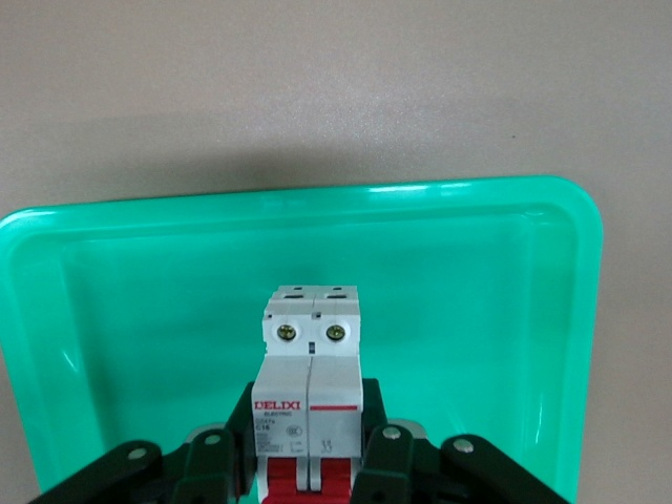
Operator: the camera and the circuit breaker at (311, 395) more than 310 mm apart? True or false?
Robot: false
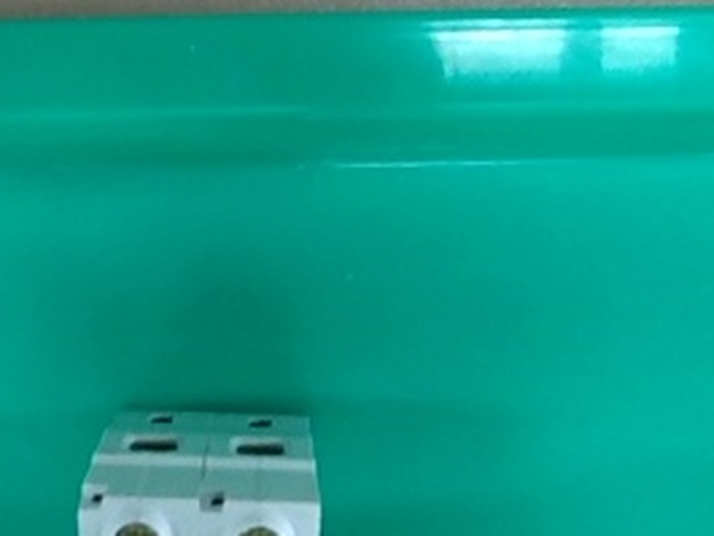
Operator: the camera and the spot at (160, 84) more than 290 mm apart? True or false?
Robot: false
